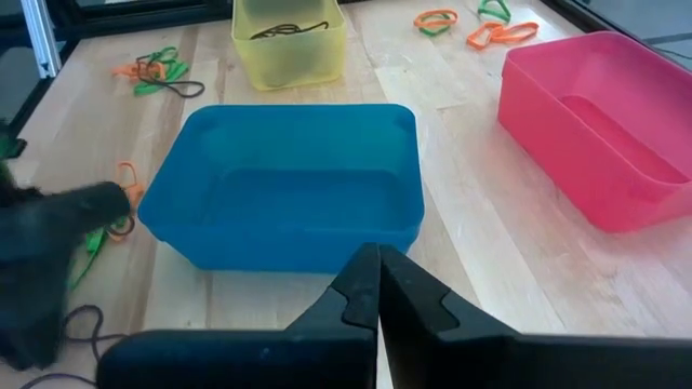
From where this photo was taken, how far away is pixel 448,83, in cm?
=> 42.0
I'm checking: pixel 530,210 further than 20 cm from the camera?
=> Yep
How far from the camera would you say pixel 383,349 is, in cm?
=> 22.7
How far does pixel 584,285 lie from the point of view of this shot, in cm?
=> 25.0
